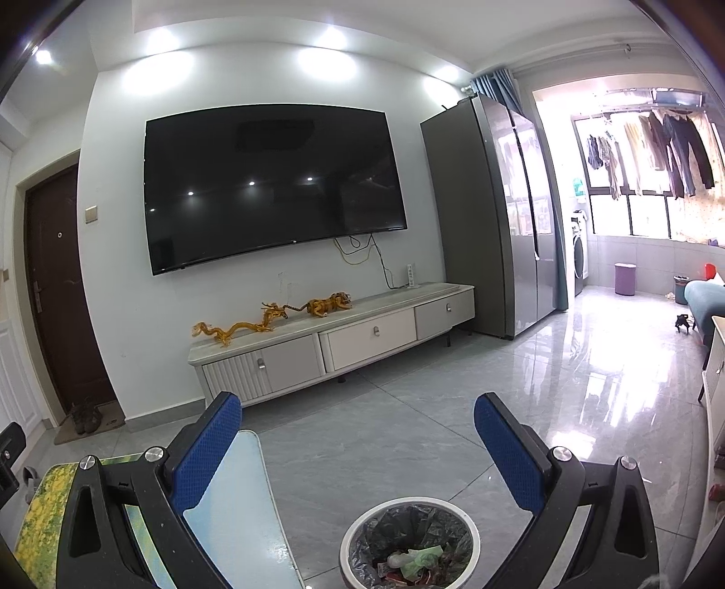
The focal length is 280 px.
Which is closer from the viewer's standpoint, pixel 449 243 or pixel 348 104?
pixel 348 104

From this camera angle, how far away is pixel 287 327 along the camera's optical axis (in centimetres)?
137.2

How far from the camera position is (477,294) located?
1877mm

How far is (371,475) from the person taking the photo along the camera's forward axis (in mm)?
855

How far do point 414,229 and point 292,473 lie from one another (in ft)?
5.604

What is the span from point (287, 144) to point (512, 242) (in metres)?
1.483

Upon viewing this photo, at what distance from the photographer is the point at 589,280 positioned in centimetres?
274.5

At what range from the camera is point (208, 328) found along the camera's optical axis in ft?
3.986

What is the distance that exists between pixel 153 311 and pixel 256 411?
0.769 metres

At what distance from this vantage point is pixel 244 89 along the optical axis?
1180mm

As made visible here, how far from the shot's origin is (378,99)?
5.294 feet

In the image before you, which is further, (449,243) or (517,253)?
(449,243)

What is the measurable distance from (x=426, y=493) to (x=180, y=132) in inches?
76.17

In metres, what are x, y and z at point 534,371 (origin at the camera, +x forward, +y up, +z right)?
(1.291, -0.303, 0.966)

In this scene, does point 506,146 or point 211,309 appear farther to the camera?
point 506,146

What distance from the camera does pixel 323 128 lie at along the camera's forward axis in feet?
4.595

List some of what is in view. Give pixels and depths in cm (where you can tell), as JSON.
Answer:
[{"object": "green scrap", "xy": [422, 555]}, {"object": "fridge", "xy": [494, 218], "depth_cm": 157.4}, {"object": "trash bin", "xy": [358, 539], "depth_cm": 39.3}]

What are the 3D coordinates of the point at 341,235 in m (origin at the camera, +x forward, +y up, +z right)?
(1.582, 0.470, -0.096)
